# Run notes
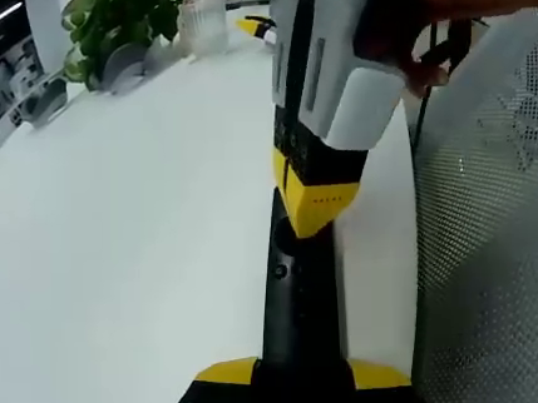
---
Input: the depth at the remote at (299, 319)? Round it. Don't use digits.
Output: Eleven centimetres.
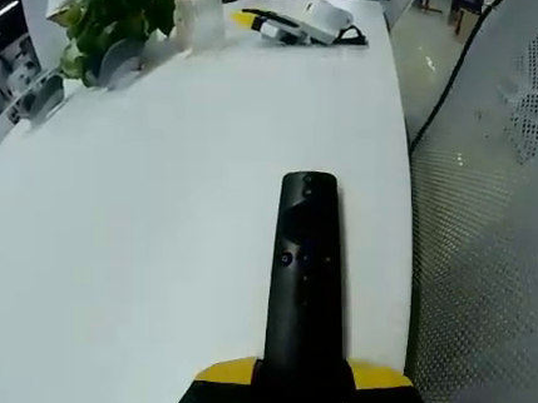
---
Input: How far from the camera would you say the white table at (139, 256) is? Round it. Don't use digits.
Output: Seventeen centimetres.
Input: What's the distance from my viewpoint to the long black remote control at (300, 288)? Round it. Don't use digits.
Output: Twelve centimetres.
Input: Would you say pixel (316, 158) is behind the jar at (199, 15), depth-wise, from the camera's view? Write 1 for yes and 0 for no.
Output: 0
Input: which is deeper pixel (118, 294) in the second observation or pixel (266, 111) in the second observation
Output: Pixel (266, 111) in the second observation.
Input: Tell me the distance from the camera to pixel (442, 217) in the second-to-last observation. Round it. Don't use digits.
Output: Fifteen centimetres.
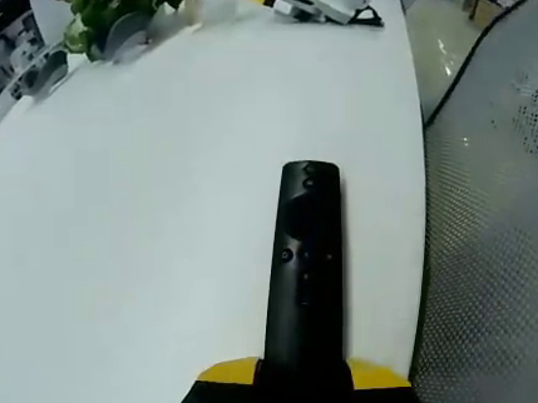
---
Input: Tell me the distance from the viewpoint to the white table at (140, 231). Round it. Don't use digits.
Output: Seventeen centimetres.
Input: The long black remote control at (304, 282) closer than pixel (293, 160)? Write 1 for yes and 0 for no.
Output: 1
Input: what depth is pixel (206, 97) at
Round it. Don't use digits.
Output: Twenty-five centimetres.
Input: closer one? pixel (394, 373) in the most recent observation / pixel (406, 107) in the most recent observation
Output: Pixel (394, 373) in the most recent observation.
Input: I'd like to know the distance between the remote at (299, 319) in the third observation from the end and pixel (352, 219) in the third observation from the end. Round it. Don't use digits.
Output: Eight centimetres.
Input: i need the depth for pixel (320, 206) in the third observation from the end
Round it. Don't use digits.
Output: Twelve centimetres.
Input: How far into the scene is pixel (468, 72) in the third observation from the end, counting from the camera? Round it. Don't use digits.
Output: Fifteen centimetres.
